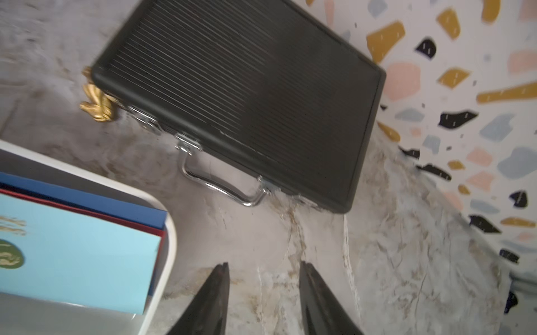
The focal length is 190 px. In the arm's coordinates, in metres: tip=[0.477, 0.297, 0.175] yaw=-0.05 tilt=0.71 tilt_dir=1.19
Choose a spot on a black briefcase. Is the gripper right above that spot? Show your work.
Black briefcase: pixel (233, 74)
Spot straight below the gripper: (232, 233)
Offset right in the picture ≈ -0.013 m
Offset up in the picture ≈ 0.161 m
Picture right, in the arm's axes = (cos(yaw), sin(yaw)) = (cos(-0.05), sin(-0.05)) = (0.999, -0.050)
Picture up, in the arm's axes = (-sin(yaw), cos(yaw)) = (0.050, 0.999)
Move = offset right × picture right + offset up × picture up = -0.013 × (0.999, -0.050) + 0.161 × (0.050, 0.999) = (-0.005, 0.161) m
New position = tip + move = (0.477, 0.297) + (-0.005, 0.161) = (0.472, 0.458) m
Length of the move = √((-0.005)² + 0.161²) = 0.161 m
Lined up (within 0.02 m)? 0.161 ≥ 0.02, so no
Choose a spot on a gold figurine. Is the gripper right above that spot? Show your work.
Gold figurine: pixel (101, 108)
Spot straight below the gripper: (232, 233)
Offset right in the picture ≈ -0.152 m
Offset up in the picture ≈ 0.129 m
Picture right, in the arm's axes = (cos(yaw), sin(yaw)) = (cos(-0.05), sin(-0.05)) = (0.999, -0.050)
Picture up, in the arm's axes = (-sin(yaw), cos(yaw)) = (0.050, 0.999)
Move = offset right × picture right + offset up × picture up = -0.152 × (0.999, -0.050) + 0.129 × (0.050, 0.999) = (-0.145, 0.136) m
New position = tip + move = (0.477, 0.297) + (-0.145, 0.136) = (0.332, 0.433) m
Length of the move = √((-0.145)² + 0.136²) = 0.199 m
Lined up (within 0.02 m)? 0.199 ≥ 0.02, so no
